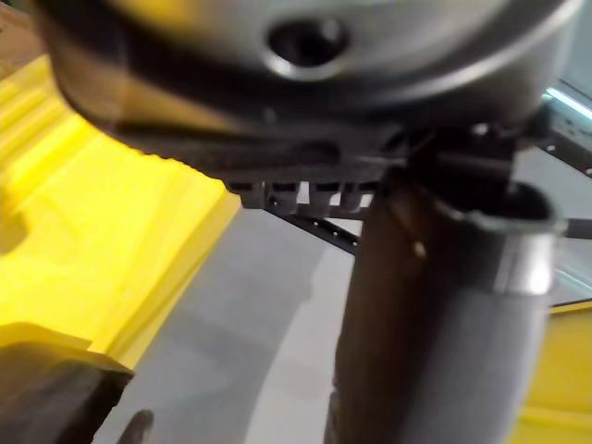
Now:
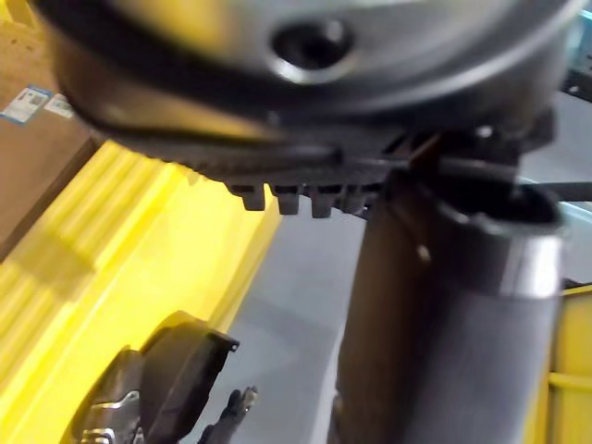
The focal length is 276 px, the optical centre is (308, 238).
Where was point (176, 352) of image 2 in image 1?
[32, 373]
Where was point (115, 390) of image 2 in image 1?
out of view
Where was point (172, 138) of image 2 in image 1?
on the gripper
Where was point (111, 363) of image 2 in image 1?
out of view
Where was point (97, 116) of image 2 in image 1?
on the gripper
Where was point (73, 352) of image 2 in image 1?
out of view
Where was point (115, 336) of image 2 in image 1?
out of view
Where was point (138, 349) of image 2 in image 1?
out of view
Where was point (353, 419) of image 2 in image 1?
on the gripper
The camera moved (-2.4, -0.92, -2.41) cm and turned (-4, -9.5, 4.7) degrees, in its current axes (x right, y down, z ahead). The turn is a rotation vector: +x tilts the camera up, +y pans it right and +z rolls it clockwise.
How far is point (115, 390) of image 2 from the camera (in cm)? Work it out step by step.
In image 1: out of view, so can't triangulate
Depth by eye ≈ 17.6 cm
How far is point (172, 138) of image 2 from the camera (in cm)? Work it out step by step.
In image 1: it moves with the camera, so can't triangulate
Depth by eye ≈ 5.5 cm
